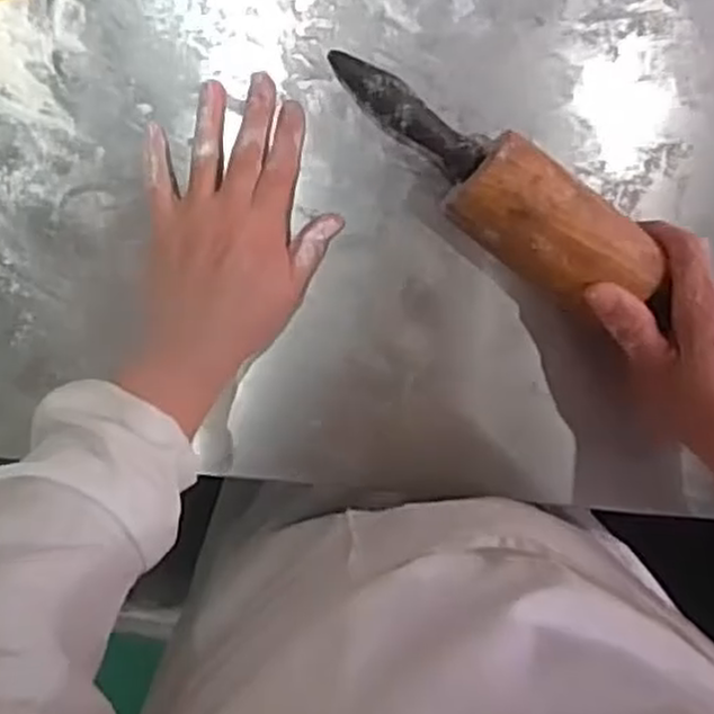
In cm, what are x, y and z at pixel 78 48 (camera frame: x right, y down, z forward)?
(-18.3, -20.2, 50.3)

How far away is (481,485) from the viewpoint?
62.7 cm

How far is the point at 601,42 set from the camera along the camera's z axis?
518mm

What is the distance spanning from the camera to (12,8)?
492mm

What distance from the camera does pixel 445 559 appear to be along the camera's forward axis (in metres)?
0.428

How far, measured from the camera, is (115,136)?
52.1cm

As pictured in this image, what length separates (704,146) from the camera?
0.543 metres

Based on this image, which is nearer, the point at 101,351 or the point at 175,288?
the point at 175,288

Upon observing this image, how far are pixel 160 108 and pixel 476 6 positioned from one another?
0.214 m

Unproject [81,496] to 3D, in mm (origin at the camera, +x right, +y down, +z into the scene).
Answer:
(-130, 64, 390)

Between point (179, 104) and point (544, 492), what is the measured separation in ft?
1.184

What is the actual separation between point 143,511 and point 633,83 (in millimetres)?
389

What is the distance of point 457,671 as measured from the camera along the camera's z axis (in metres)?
0.335

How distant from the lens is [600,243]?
0.490 meters

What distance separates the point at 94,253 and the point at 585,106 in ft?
1.096

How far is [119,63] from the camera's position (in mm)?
509

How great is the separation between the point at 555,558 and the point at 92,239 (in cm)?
33.6

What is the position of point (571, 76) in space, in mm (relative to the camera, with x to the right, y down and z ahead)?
(134, -179, 523)

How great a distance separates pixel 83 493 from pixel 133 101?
264 mm
